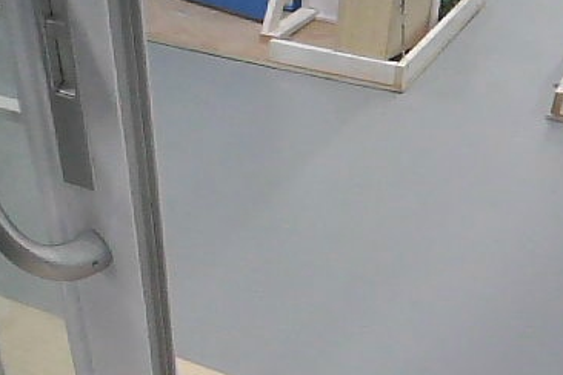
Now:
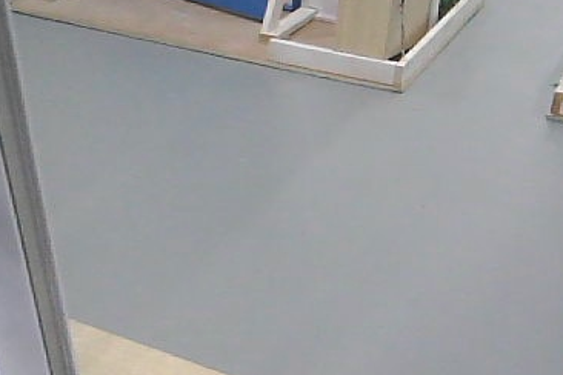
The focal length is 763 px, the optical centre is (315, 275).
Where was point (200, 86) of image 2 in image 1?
[201, 87]
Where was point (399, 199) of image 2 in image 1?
[399, 199]
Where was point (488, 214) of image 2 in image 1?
[488, 214]
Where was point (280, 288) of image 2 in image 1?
[281, 288]
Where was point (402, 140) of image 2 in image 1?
[402, 140]
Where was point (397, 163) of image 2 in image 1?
[398, 164]
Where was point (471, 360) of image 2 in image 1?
[472, 360]
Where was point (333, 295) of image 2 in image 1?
[333, 296]
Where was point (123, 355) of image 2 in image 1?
hidden
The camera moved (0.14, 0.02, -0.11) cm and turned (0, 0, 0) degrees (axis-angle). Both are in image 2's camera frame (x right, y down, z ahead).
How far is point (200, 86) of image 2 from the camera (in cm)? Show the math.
Same point in image 1: (201, 87)
Lens distortion: small
With the camera's turn undone = (201, 87) rotated by (0, 0, 0) degrees = (201, 87)
Disparity in x = 201 - 200 = 1 px, too small to triangulate
Depth ≈ 281.1 cm
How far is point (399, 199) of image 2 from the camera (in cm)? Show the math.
Same point in image 1: (399, 199)
Lens distortion: small
With the camera's turn undone = (399, 199) rotated by (0, 0, 0) degrees = (399, 199)
Disparity in x = 399 - 399 = 0 px, too small to triangulate
Depth ≈ 220.8 cm
